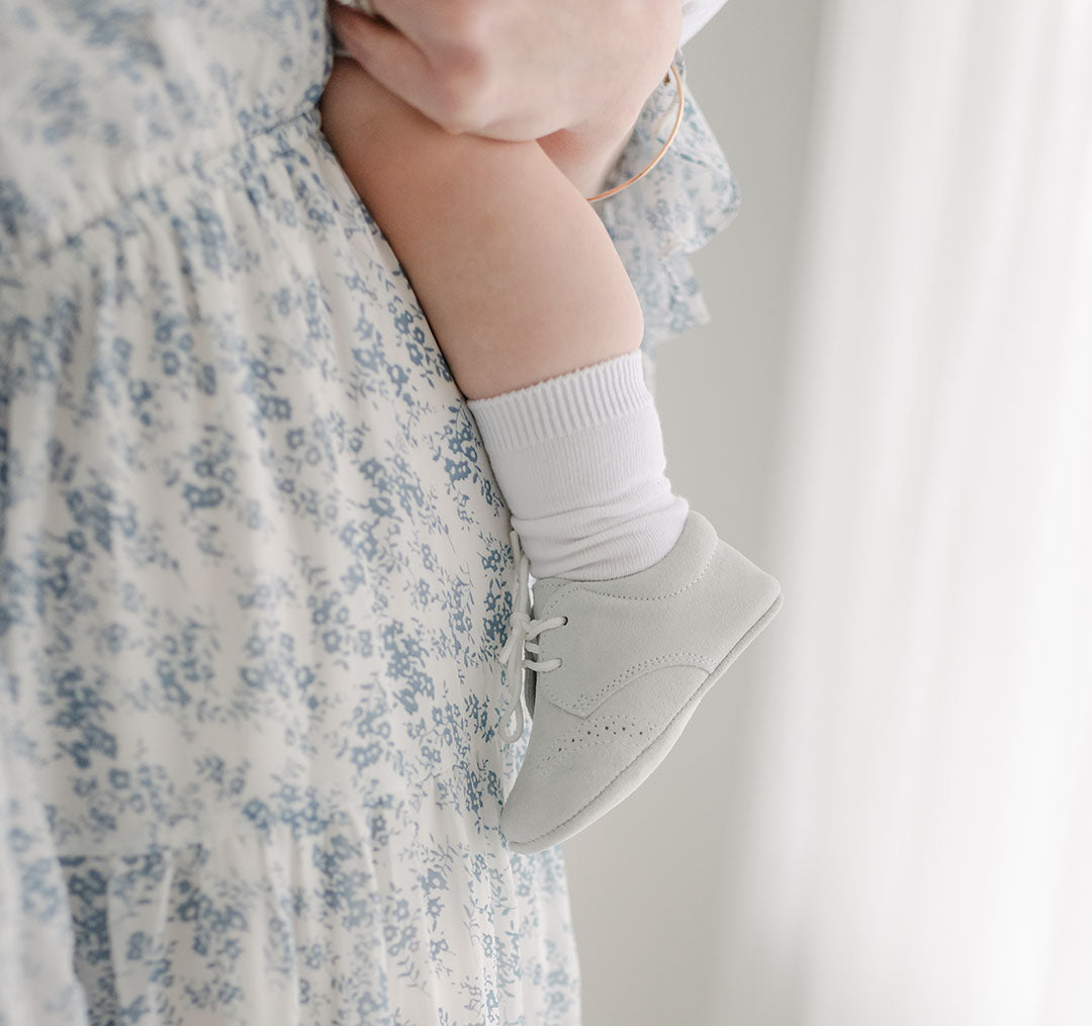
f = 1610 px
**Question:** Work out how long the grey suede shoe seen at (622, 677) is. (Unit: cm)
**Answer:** 11.5 centimeters

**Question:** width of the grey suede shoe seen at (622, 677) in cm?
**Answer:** 6.7 centimeters

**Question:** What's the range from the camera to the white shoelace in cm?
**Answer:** 51.8 centimeters

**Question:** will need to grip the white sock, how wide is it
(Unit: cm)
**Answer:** 6.6 centimeters

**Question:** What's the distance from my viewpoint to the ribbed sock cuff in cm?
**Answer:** 49.1 centimeters

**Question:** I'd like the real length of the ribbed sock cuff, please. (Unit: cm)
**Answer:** 5.3 centimeters

